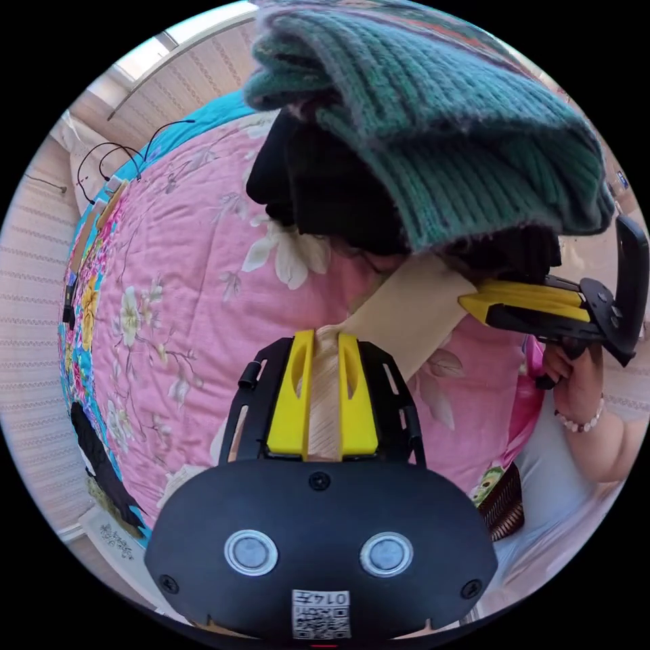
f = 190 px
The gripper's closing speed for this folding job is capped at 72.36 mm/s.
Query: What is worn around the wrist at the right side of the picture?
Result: a beaded bracelet
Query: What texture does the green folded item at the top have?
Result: ribbed knit
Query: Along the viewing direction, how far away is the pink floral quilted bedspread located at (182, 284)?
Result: 219 millimeters
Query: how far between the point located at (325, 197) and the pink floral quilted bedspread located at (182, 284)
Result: 239 millimeters
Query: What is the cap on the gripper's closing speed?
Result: 72.36 mm/s
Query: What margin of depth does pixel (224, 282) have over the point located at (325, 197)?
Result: 116 millimeters
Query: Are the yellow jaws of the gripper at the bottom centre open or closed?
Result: slightly open
